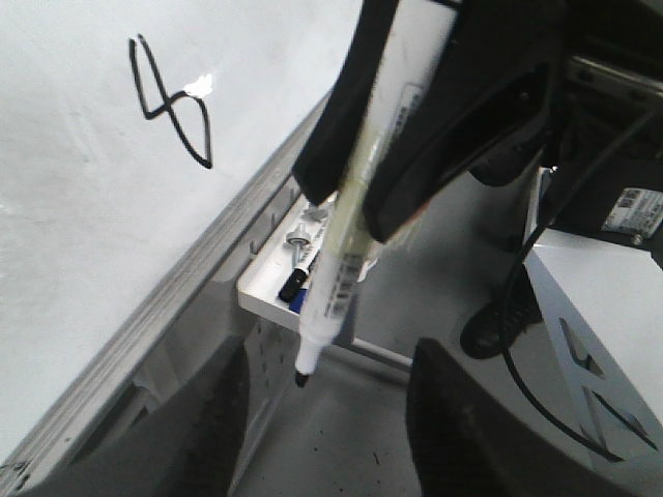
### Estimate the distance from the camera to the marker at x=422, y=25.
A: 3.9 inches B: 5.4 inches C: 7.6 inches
B

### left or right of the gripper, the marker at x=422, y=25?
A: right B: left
A

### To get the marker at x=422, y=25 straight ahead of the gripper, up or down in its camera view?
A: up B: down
A

